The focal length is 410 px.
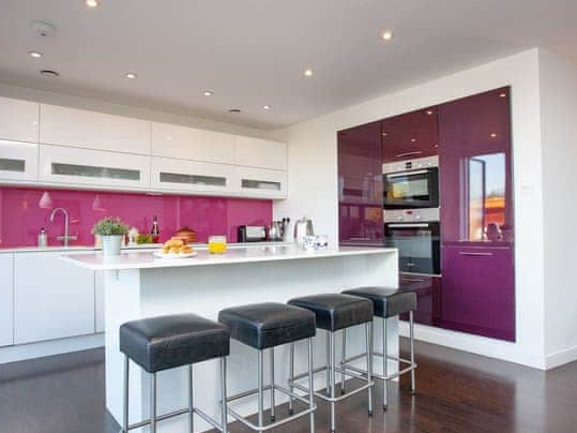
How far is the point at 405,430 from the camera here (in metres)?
2.09

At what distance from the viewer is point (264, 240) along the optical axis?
17.6 feet

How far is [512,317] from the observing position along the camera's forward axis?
3136 mm

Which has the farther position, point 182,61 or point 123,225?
point 182,61

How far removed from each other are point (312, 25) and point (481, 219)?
2.01 metres

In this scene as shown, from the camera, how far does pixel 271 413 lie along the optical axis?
2235 millimetres

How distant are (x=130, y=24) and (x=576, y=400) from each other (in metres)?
3.61

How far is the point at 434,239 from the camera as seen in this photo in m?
3.69

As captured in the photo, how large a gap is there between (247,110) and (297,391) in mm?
3138

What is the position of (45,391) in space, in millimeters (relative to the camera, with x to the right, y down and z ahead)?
(-1589, 1147, 2727)

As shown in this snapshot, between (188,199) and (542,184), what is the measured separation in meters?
3.61

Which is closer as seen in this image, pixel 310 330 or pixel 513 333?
pixel 310 330

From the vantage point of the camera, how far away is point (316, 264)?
2.67 m

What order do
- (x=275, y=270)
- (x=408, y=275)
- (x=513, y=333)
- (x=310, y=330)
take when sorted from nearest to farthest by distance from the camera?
(x=310, y=330), (x=275, y=270), (x=513, y=333), (x=408, y=275)

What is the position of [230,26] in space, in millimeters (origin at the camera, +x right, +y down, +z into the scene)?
(-377, -1243, 2745)

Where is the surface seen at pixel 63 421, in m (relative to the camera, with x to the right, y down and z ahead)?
(-1.23, 1.13, 2.28)

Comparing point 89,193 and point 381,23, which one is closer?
point 381,23

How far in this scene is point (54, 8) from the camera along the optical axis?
8.25 feet

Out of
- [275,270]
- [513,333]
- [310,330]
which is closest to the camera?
[310,330]

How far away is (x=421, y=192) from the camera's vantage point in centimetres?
380

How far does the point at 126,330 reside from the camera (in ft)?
5.63

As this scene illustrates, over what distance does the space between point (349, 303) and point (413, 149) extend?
2.15 meters

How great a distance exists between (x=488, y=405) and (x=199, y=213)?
3.65m
